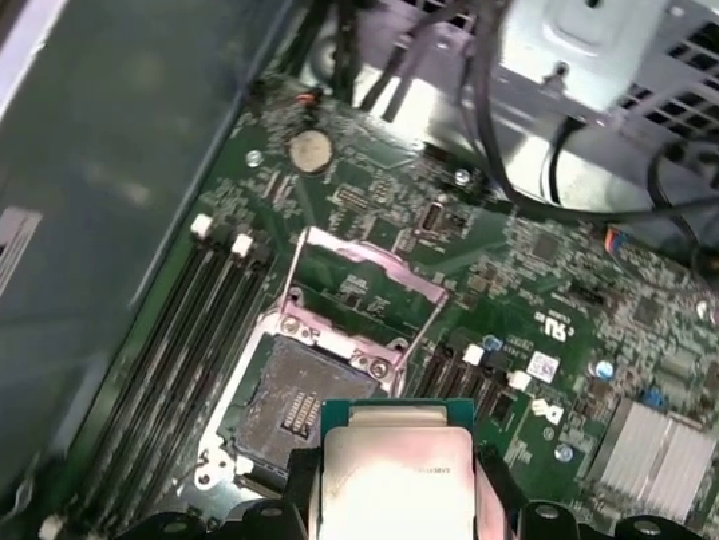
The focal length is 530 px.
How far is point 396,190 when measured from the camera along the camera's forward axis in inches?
10.15

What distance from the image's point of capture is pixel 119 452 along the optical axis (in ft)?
0.814

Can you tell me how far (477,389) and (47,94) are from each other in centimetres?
20.3

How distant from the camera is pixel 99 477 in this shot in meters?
0.247

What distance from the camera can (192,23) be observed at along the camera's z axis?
18.1cm

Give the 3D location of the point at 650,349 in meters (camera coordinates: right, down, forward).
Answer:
(0.141, 0.038, 0.256)

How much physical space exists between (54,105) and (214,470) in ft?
0.581

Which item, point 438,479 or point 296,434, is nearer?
point 438,479

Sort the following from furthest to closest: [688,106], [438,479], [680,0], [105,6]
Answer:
[688,106] > [680,0] > [438,479] > [105,6]

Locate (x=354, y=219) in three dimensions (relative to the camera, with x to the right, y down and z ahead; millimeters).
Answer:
(-2, -25, 257)

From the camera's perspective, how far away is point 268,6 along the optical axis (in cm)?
23.3

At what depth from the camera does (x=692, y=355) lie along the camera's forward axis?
0.256 meters

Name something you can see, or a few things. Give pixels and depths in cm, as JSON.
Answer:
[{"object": "cpu cover", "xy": [375, 256], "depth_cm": 25.6}]

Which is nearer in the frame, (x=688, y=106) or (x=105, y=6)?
(x=105, y=6)

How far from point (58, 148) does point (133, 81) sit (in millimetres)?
33

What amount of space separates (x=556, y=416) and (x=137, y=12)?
236 mm

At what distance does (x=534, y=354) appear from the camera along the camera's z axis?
255 millimetres

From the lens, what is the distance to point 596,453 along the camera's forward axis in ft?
0.834
